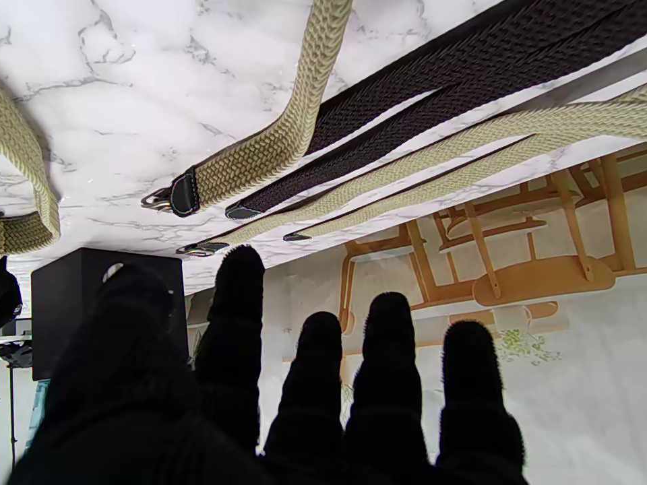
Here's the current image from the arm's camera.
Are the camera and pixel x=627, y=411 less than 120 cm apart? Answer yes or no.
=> Yes.
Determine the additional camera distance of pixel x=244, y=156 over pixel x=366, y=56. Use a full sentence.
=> The distance from the camera to pixel x=244, y=156 minus the distance to pixel x=366, y=56 comes out to 6.0 cm.
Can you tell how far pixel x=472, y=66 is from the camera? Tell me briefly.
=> Pixel x=472, y=66 is at a depth of 20.4 cm.
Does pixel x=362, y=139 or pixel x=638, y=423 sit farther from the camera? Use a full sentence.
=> Out of pixel x=362, y=139 and pixel x=638, y=423, the one further from the camera is pixel x=638, y=423.
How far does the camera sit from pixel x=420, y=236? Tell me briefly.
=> In camera coordinates, pixel x=420, y=236 has a depth of 66.5 cm.
